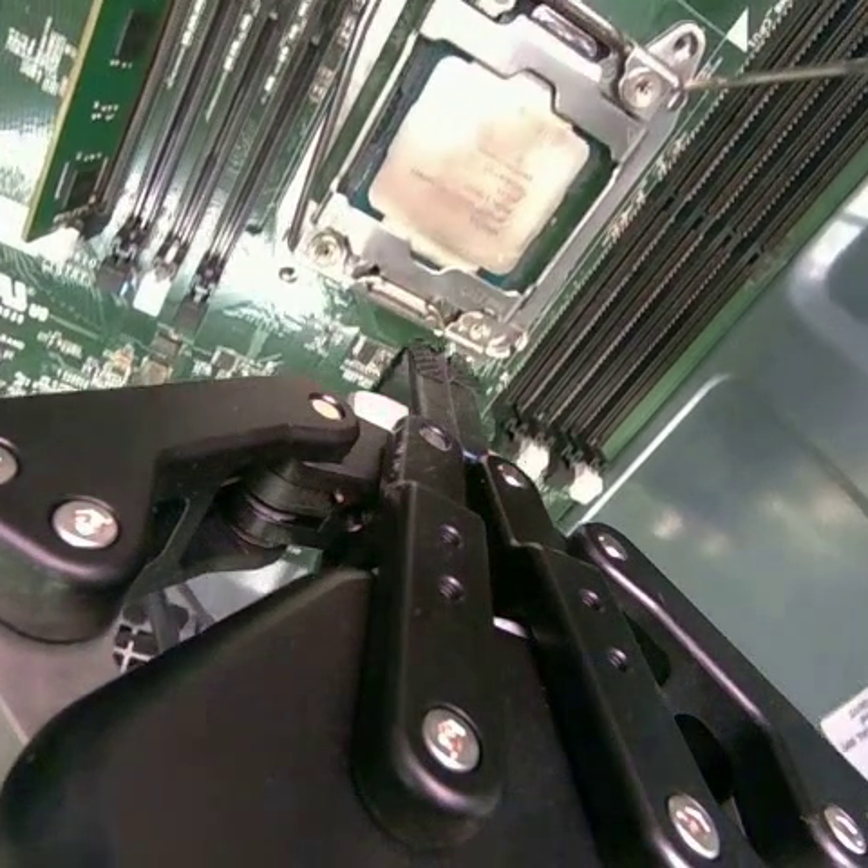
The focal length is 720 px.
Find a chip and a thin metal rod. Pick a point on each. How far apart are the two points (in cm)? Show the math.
Chip: pixel (481, 163), depth ≈ 17.0 cm
Thin metal rod: pixel (852, 67), depth ≈ 12.5 cm
Difference across the image ≈ 5.9 cm
Depth difference = 17.0 - 12.5 = 4.5 cm
Straight-line distance = √(difference across the image² + depth difference²) = √(5.9² + 4.5²) = 7.4 cm
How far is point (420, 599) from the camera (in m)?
0.078
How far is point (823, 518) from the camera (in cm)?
15.9
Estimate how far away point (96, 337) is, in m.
0.200
